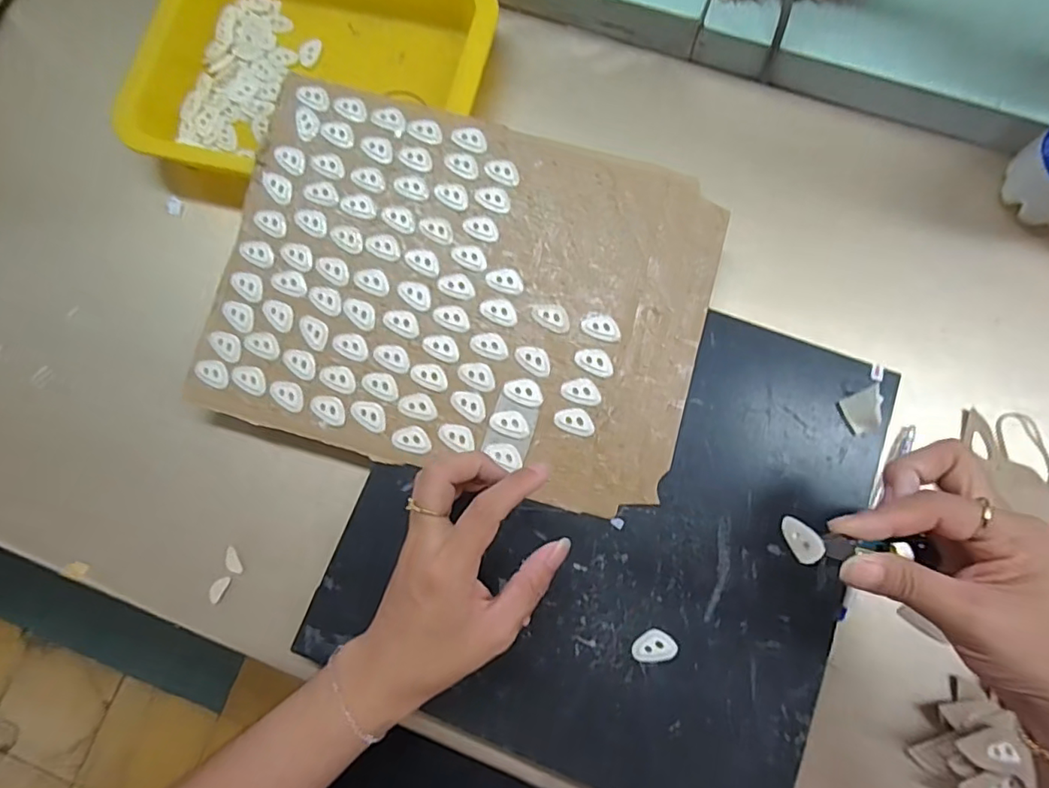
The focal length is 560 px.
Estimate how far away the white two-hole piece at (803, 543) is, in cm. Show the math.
Endpoints: (786, 516), (817, 563)
Actual span ≈ 2.5 cm
Span in the image = √((817 - 786)² + (563 - 516)²) = 56 px
Distance from the camera = focal length · actual span / span in the image = 560 · 2.5 / 56 = 25.0 cm
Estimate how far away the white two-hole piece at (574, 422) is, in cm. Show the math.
Endpoints: (554, 416), (595, 429)
Actual span ≈ 2.8 cm
Span in the image = √((595 - 554)² + (429 - 416)²) = 43 px
Distance from the camera = focal length · actual span / span in the image = 560 · 2.8 / 43 = 36.5 cm
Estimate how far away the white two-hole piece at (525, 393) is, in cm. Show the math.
Endpoints: (503, 386), (543, 401)
Actual span ≈ 2.8 cm
Span in the image = √((543 - 503)² + (401 - 386)²) = 43 px
Distance from the camera = focal length · actual span / span in the image = 560 · 2.8 / 43 = 36.5 cm
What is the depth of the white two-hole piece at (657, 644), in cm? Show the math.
Endpoints: (630, 647), (678, 647)
Actual span ≈ 2.9 cm
Span in the image = 678 - 630 = 48 px
Distance from the camera = focal length · actual span / span in the image = 560 · 2.9 / 48 = 33.8 cm
